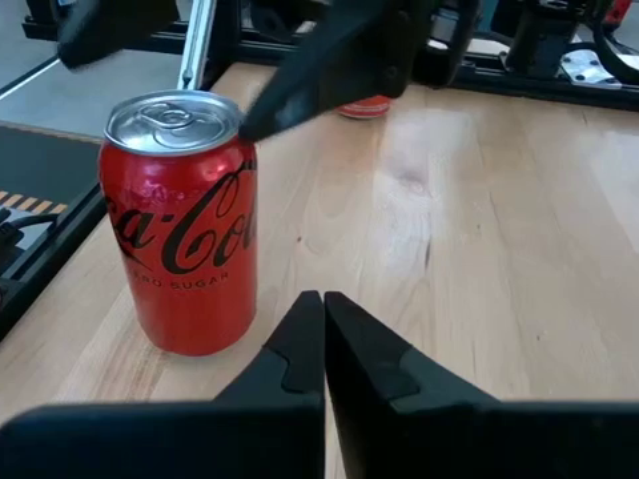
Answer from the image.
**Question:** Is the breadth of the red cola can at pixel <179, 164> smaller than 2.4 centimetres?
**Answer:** No.

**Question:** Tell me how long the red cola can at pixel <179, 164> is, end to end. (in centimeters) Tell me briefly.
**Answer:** At its longest, the red cola can at pixel <179, 164> measures roughly 12.3 centimetres.

